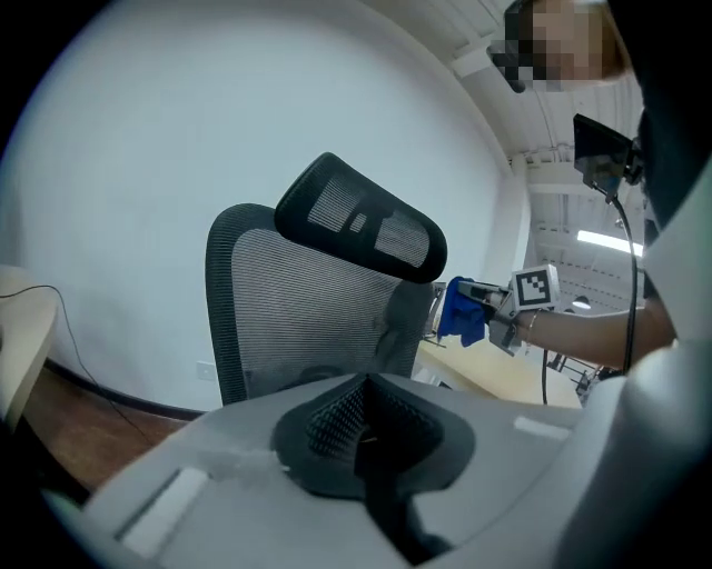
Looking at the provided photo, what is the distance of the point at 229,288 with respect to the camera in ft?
0.65

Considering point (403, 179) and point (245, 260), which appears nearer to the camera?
point (245, 260)

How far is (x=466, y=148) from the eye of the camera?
0.92 meters

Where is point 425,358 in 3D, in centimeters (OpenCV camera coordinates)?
(25.2, 27.2, 58.3)

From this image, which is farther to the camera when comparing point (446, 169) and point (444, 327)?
point (446, 169)

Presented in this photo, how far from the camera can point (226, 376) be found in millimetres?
191

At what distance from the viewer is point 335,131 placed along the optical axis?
55.8cm

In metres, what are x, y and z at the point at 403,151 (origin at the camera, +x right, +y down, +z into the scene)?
(0.232, -0.710, 0.722)

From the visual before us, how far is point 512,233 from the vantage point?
1.40 metres

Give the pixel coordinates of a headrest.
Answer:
(362, 228)

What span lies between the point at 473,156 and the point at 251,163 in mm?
1496

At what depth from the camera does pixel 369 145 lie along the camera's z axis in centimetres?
64.1

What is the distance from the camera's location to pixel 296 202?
0.20 metres

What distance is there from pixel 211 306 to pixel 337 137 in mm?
775

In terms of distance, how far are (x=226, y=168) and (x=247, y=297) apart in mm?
563

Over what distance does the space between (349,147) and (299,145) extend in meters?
0.22

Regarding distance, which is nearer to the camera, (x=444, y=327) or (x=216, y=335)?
(x=216, y=335)

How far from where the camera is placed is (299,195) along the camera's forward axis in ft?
0.64
